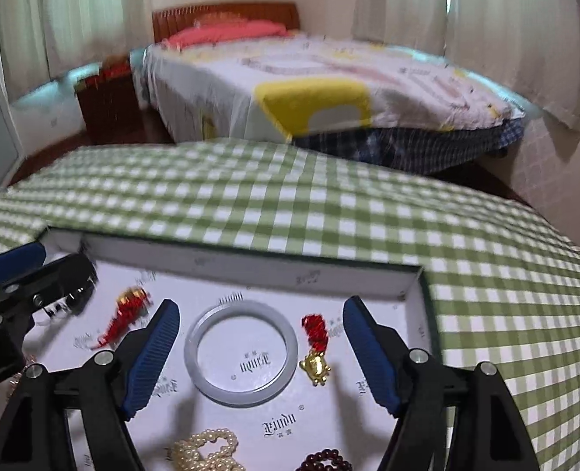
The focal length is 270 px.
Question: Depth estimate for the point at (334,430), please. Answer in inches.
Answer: 4.8in.

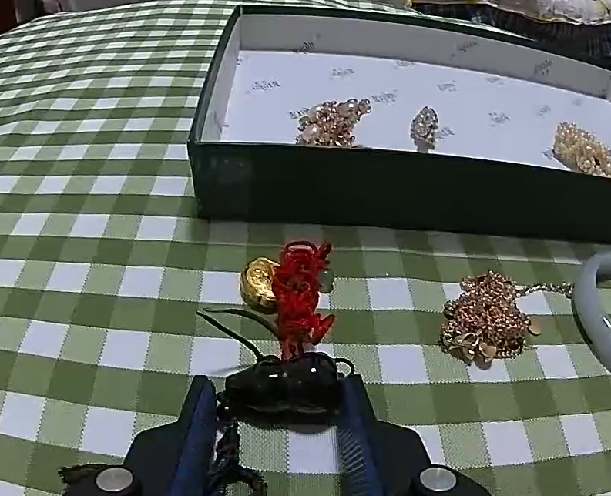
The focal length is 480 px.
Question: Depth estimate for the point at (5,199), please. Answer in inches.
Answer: 7.5in.

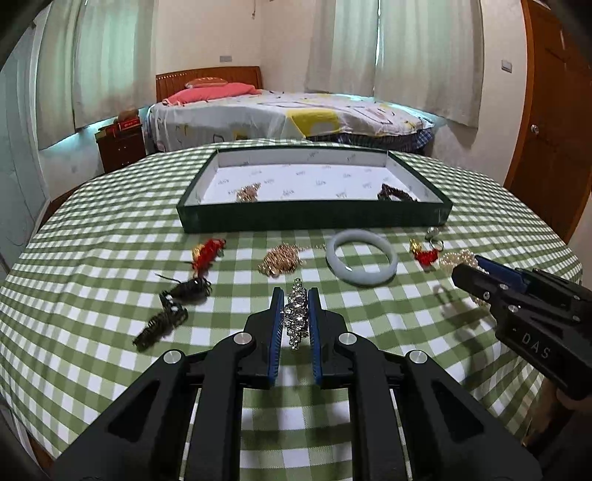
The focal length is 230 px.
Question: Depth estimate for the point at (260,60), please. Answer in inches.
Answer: 91.1in.

